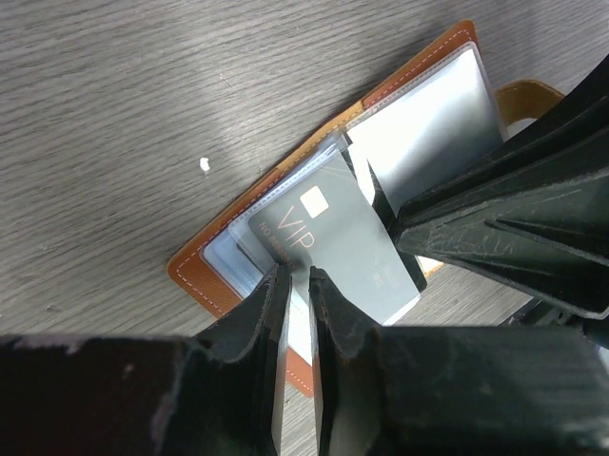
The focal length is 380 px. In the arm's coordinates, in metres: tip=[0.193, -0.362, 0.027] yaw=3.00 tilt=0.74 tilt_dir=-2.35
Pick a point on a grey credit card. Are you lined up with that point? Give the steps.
Grey credit card: pixel (322, 225)
Where the gripper would land if lowered vertically: (292, 272)
Offset right in the image ≈ 0.011 m
Offset up in the image ≈ 0.019 m
Image right, in the arm's axes = (cos(yaw), sin(yaw)) = (cos(3.00), sin(3.00)) = (-0.990, 0.141)
Image up, in the arm's axes = (-sin(yaw), cos(yaw)) = (-0.141, -0.990)
Move = offset right × image right + offset up × image up = 0.011 × (-0.990, 0.141) + 0.019 × (-0.141, -0.990) = (-0.014, -0.017) m
New position = tip + move = (0.193, -0.362) + (-0.014, -0.017) = (0.179, -0.379) m
Distance to move = √((-0.014)² + (-0.017)²) = 0.022 m
Lined up (within 0.02 m)? 0.022 ≥ 0.02, so no
